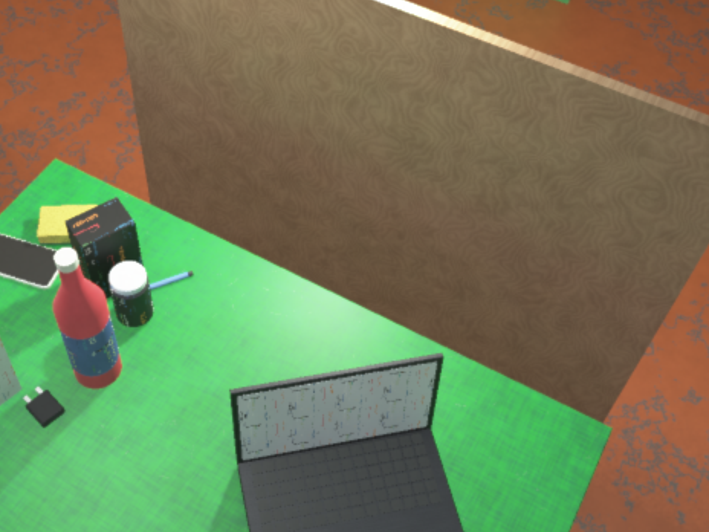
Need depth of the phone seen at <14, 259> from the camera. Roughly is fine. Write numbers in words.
one hundred sixty-four centimetres

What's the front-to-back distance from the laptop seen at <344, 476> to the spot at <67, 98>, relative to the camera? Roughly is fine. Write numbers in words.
one hundred thirty-seven centimetres

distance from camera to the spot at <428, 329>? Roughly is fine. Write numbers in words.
two hundred six centimetres

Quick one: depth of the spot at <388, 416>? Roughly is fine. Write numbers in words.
one hundred forty-five centimetres

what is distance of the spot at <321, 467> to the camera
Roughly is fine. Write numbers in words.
one hundred forty-five centimetres

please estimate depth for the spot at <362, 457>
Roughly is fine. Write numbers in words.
one hundred forty-seven centimetres

